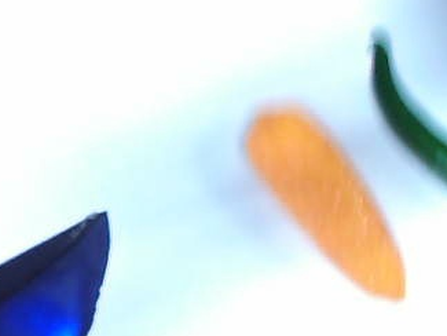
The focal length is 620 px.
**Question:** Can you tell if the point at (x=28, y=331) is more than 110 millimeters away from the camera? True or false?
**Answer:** false

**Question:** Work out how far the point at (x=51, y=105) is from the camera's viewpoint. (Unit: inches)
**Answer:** 17.3 inches

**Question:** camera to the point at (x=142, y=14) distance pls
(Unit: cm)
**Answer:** 43.8 centimeters

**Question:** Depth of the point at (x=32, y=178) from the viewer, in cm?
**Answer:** 43.3 centimeters

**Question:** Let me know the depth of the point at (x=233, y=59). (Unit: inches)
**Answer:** 16.7 inches

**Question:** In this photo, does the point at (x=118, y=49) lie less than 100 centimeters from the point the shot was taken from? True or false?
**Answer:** true

